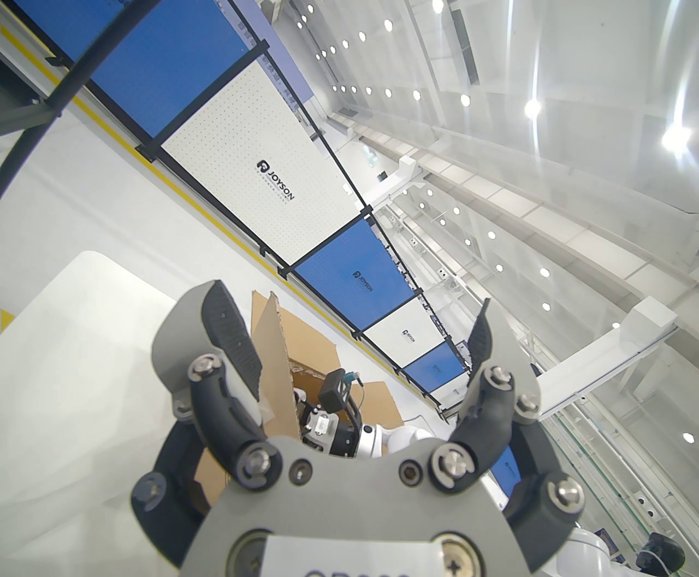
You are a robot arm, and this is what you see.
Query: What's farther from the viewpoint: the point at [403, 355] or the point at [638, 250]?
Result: The point at [638, 250]
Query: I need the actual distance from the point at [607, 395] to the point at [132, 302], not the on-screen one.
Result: 37.5 feet
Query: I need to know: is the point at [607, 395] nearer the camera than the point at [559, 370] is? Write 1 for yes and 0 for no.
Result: 0
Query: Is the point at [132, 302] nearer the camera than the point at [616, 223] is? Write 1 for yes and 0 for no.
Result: 1
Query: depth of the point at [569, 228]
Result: 23.6 feet
